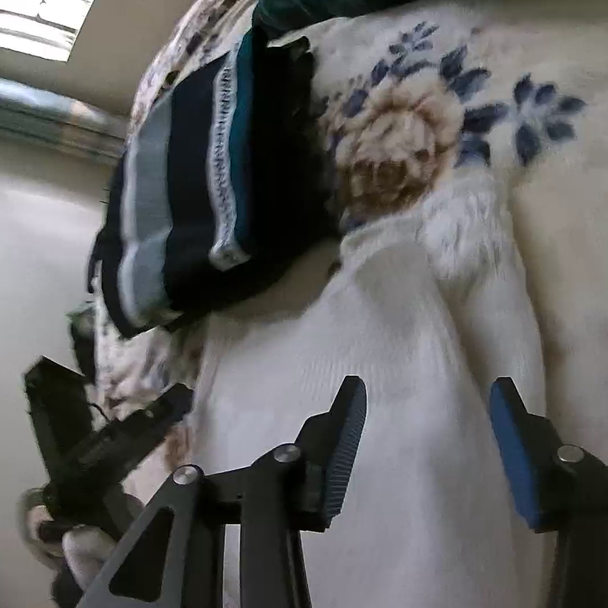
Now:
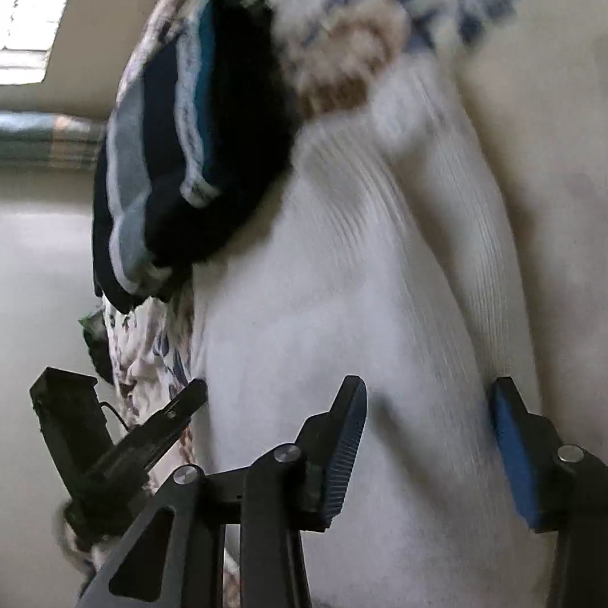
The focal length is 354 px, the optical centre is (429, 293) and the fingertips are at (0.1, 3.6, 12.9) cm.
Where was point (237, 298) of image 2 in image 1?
[258, 367]
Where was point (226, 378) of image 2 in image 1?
[241, 437]
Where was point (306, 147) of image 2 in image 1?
[358, 254]
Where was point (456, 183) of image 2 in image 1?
[502, 318]
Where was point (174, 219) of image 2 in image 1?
[197, 274]
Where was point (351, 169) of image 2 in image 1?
[405, 289]
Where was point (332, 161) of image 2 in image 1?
[386, 278]
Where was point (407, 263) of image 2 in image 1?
[454, 393]
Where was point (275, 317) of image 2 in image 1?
[304, 403]
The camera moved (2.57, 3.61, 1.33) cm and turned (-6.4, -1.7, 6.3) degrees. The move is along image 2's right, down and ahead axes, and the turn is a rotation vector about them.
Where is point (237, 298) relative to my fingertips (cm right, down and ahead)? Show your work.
Match in image 1: (258, 367)
Lens distortion: too large to triangulate
Depth ≈ 23.8 cm
Right of the camera ≈ -14.5 cm
Down from the camera ≈ 0.4 cm
From the fingertips = (right, down, depth) − fingertips = (-14.5, 0.4, 23.8) − (0.1, 3.6, 12.9) = (-14.6, -3.2, 10.9) cm
Between the fingers? no
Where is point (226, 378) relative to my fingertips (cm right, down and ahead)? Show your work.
Match in image 1: (241, 437)
Lens distortion: noticeable, but triangulation still works here
With the camera's turn undone = (241, 437) rotated by (6.4, 1.7, -6.3) degrees = (275, 409)
Parallax in x = 275 − 226 = 49 px
Pixels from centre = 275 − 429 = -154 px
Depth = (focal length × move right − pixels from centre × move ahead) / parallax = (354 × 2.57 − (-154) × 1.33) / 49 = (909.78 − (-204.82)) / 49 = 1114.6 / 49 = 22.7 cm
Right of the camera ≈ -15.2 cm
Down from the camera ≈ 6.3 cm
From the fingertips = (right, down, depth) − fingertips = (-15.2, 6.3, 22.7) − (0.1, 3.6, 12.9) = (-15.3, 2.7, 9.8) cm
Between the fingers? no
